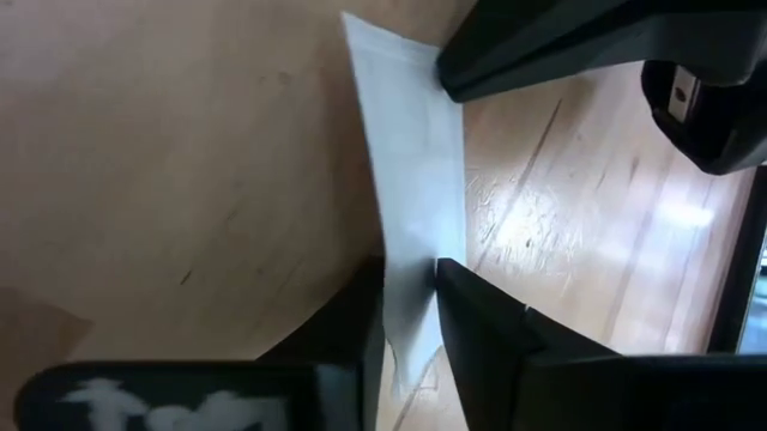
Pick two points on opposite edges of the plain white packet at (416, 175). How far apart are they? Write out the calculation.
Real span ≈ 8.9 cm
Opposite edges: (398, 36), (440, 345)
Span in pixels = √((440 - 398)² + (345 - 36)²) = 312 px
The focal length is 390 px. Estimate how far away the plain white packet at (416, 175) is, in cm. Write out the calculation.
Depth = focal length × real span / span in pixels = 390 × 8.9 / 312 = 11.1 cm
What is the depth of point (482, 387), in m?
0.075
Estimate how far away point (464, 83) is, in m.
0.110
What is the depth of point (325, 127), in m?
0.090
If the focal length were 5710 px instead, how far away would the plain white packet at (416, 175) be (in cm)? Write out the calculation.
Depth = focal length × real span / span in pixels = 5710 × 8.9 / 312 = 162.9 cm
